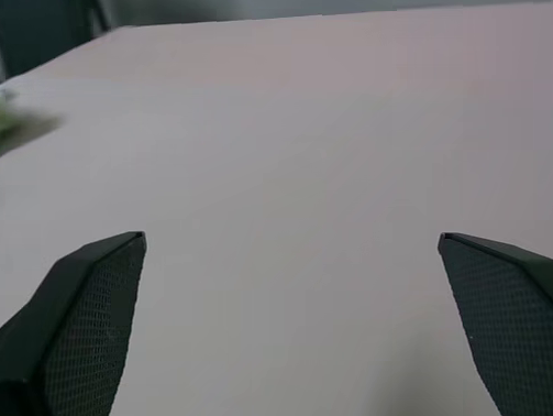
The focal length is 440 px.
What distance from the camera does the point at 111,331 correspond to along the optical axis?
3.06 inches

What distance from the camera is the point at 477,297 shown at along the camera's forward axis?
9.0 centimetres

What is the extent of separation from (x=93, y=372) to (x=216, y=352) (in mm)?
119

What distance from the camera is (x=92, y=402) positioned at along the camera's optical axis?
6.8 cm

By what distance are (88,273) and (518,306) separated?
0.07 m

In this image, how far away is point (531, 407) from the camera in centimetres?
7.3

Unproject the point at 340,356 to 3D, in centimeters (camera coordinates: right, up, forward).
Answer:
(2.4, -5.7, 16.9)

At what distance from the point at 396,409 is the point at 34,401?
12.3cm

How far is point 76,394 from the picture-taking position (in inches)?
2.47

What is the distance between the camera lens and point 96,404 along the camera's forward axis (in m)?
0.07

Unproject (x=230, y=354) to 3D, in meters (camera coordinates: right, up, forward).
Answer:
(-0.019, -0.061, 0.180)

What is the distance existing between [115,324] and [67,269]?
1.6 cm

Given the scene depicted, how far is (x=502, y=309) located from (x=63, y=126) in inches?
19.86

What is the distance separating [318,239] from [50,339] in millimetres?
179

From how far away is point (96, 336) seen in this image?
0.07 meters

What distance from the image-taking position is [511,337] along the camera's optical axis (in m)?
0.08

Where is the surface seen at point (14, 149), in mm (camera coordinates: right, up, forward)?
(-289, 65, 457)

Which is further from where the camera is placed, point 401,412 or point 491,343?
point 401,412

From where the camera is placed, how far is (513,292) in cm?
7.8

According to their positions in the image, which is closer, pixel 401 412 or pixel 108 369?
pixel 108 369
